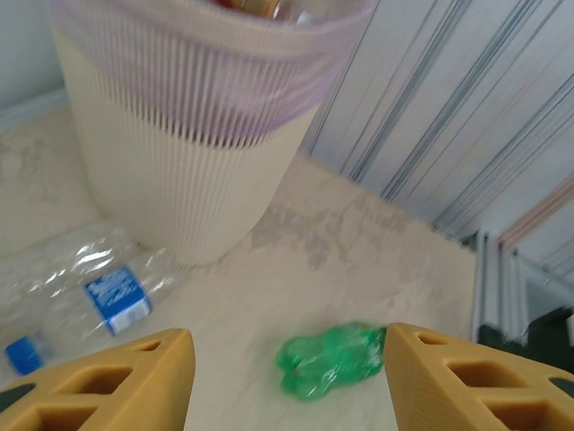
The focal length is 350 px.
<question>What distance separates the beige bin wall @ [171, 171] from the camera?</question>
<answer>29.2 centimetres</answer>
<question>What distance separates the crushed green bottle @ [331, 362] from the camera?</question>
<answer>34.0 centimetres</answer>
<question>What distance separates the surface at [311, 132] from the camera?</question>
<answer>69.9 centimetres</answer>
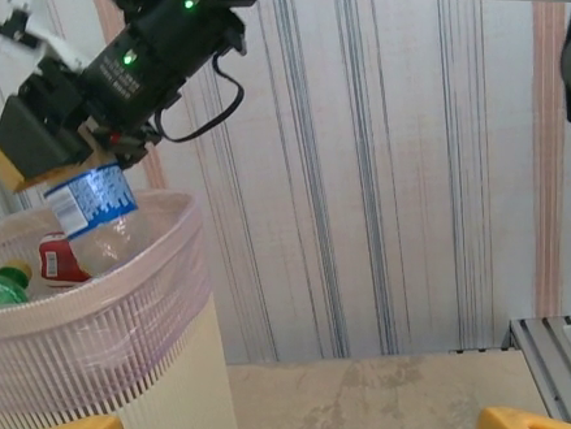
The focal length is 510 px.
<question>What distance separates the surface at [156, 165] from the camera?</question>
<answer>72.9 centimetres</answer>
<question>What distance separates the blue-labelled bottle @ [95, 207] from the camera?</question>
<answer>38.1 centimetres</answer>
<question>What distance separates the surface at [544, 52] from the camera?</question>
<answer>59.7 centimetres</answer>
